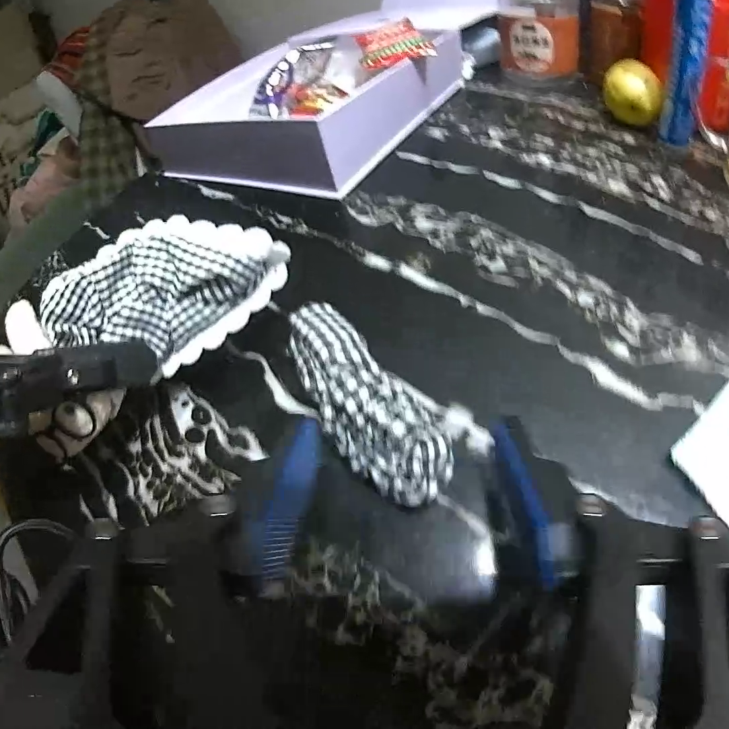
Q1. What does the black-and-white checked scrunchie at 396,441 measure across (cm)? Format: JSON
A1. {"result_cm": 3.3}

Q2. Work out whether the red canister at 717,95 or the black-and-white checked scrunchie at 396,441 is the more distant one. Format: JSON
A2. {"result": "red canister"}

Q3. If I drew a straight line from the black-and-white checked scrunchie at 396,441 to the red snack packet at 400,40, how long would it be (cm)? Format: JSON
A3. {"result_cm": 31.3}

